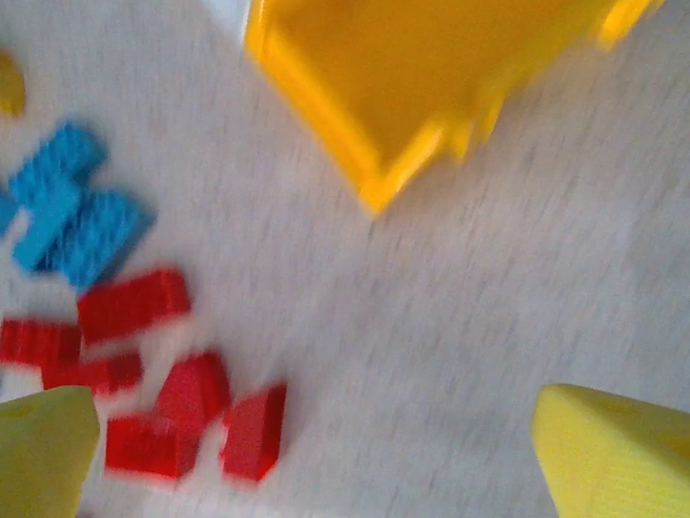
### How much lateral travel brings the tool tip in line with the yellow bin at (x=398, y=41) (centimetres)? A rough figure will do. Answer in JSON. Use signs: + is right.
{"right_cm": 5}

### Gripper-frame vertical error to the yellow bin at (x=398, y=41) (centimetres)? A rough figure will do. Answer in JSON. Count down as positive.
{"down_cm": -5}

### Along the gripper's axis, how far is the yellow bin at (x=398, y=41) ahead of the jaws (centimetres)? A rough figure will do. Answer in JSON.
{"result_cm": 21}

